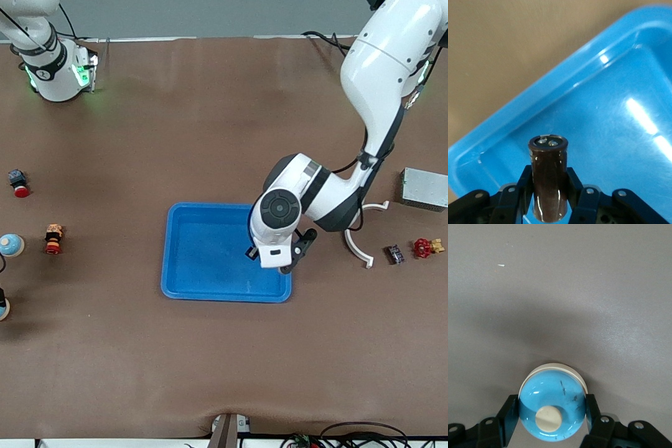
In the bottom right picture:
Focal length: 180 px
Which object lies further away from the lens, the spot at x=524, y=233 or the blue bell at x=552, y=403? The more distant is the spot at x=524, y=233.
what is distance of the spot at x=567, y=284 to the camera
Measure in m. It's 0.174 m away.
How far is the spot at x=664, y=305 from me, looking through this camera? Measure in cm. 16.9 cm from the camera.
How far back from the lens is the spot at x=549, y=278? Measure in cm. Depth: 17.5 cm.
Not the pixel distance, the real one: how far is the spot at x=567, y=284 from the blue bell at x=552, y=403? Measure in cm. It comes to 10.9 cm.
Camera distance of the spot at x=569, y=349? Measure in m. Looks like 0.177 m.
